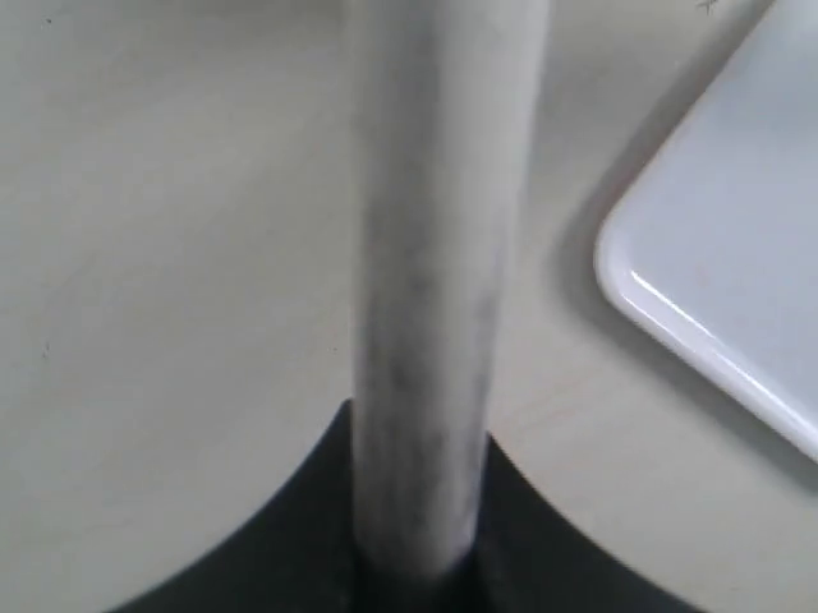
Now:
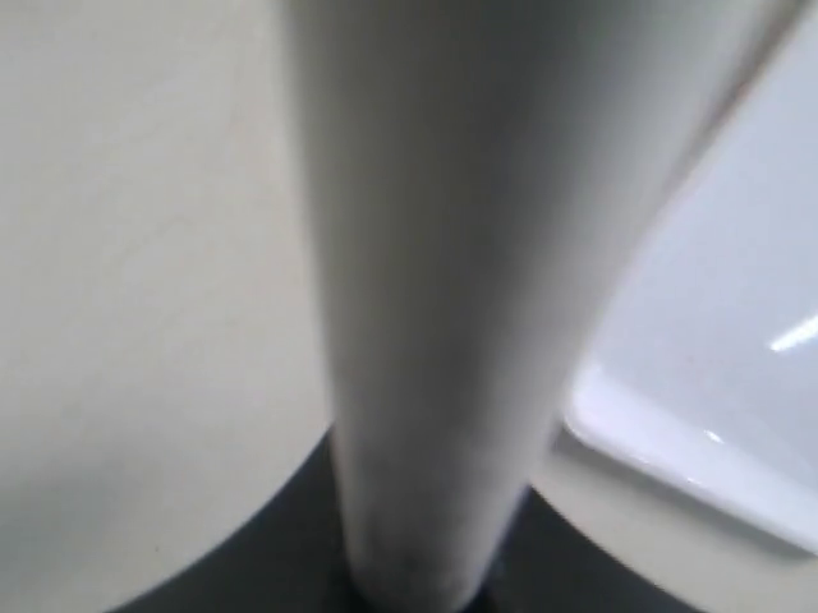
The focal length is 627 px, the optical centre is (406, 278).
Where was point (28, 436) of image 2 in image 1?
[279, 242]
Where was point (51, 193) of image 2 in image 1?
[321, 105]
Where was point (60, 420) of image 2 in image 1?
[297, 236]
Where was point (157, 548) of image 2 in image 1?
[330, 340]
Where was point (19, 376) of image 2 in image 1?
[284, 204]
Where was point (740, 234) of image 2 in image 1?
[718, 176]
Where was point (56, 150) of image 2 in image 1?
[327, 83]
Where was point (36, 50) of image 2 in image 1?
[329, 36]
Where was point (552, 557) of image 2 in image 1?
on the gripper
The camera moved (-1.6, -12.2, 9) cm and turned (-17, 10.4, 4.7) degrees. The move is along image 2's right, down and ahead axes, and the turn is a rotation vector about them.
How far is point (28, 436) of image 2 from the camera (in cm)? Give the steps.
Same point in image 1: (279, 242)
Lens distortion: small
Without the rotation = (279, 242) rotated by (17, -10.4, -4.7) degrees = (130, 55)
Parallax in y = 55 - 436 = -381 px
Pixels from centre = 55 - 278 = -223 px
Depth = (focal length × move down - pixels from centre × move ahead) / parallax = (627 × (-12.2) - (-223) × 9) / (-381) = (-7649.4 - (-2007)) / (-381) = -5642.4 / (-381) = 14.8 cm
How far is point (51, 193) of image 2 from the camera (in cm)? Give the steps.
Same point in image 1: (321, 105)
Lens distortion: small
Without the rotation = (321, 105) rotated by (17, -10.4, -4.7) degrees = (153, -121)
Parallax in y = -121 - 193 = -314 px
Pixels from centre = -121 - 278 = -399 px
Depth = (focal length × move down - pixels from centre × move ahead) / parallax = (627 × (-12.2) - (-399) × 9) / (-314) = (-7649.4 - (-3591)) / (-314) = -4058.4 / (-314) = 12.9 cm
